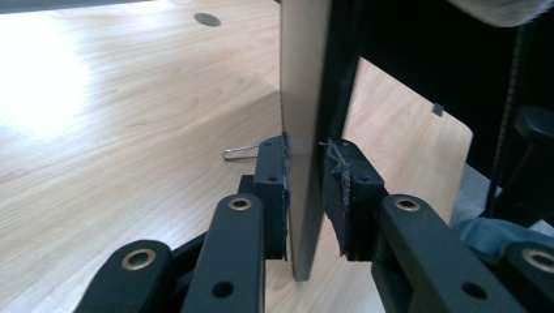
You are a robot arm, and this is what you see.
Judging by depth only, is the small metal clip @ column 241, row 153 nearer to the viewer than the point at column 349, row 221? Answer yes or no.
No
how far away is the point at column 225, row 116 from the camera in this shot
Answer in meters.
Around 0.37 m.
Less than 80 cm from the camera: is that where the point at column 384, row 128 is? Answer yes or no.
Yes
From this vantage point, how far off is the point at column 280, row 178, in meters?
Depth: 0.08 m.
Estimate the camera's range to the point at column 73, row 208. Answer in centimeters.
Its depth is about 23 cm.
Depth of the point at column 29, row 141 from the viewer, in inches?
Looks like 10 in.
